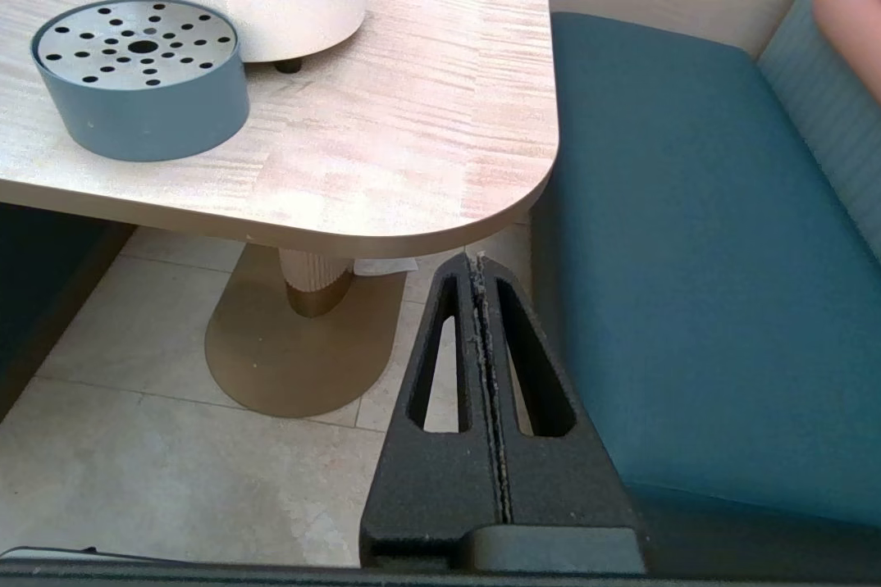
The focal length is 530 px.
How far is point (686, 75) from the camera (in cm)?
112.2
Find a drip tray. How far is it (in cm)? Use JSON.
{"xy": [142, 78], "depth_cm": 30.7}
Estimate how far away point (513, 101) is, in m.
0.435
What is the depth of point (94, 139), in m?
0.315
